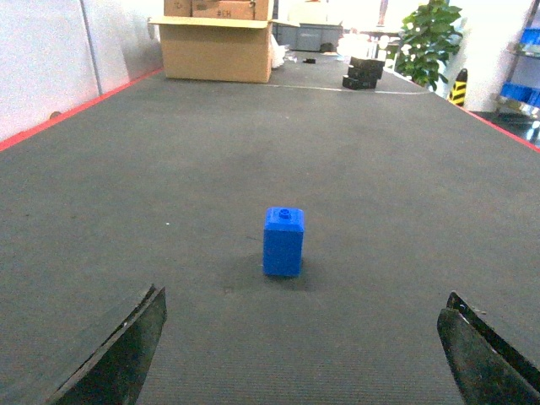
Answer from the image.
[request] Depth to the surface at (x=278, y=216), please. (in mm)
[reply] 387 millimeters
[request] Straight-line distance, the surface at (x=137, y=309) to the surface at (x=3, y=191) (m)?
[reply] 0.633 meters
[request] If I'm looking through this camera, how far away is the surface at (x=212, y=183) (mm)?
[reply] 617 millimeters
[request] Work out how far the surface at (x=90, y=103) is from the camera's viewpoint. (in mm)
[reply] 1052 millimeters
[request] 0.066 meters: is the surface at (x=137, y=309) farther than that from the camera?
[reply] yes
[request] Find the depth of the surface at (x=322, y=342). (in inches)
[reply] 12.9 inches
